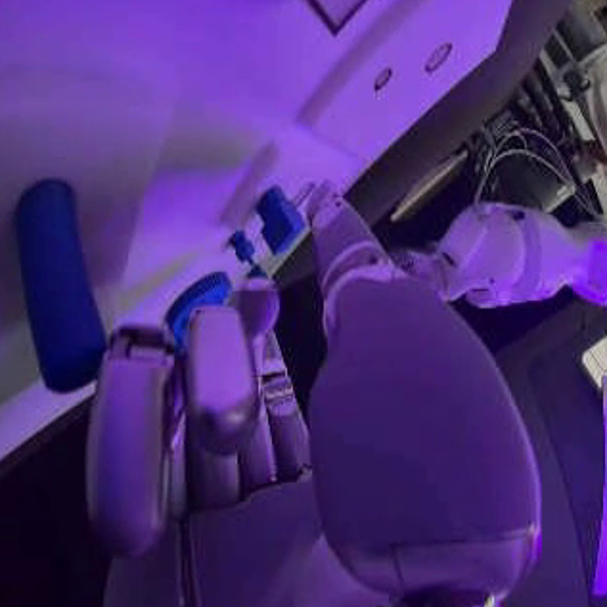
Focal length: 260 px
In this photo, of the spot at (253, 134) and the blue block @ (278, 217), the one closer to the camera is the spot at (253, 134).
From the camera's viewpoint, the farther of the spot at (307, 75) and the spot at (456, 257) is the spot at (456, 257).
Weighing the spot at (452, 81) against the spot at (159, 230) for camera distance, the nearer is the spot at (159, 230).
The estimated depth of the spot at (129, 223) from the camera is nine centimetres.
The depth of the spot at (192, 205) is twelve centimetres.
